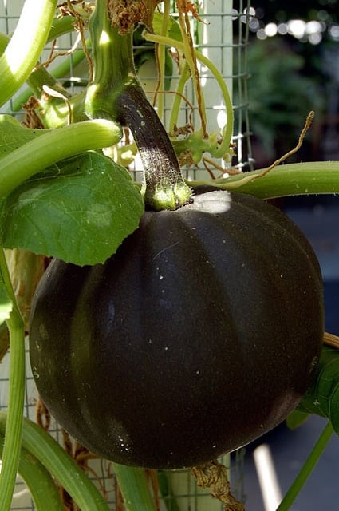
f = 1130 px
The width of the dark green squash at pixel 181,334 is 19.5 cm.
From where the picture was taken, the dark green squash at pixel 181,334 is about 70.1 cm away.
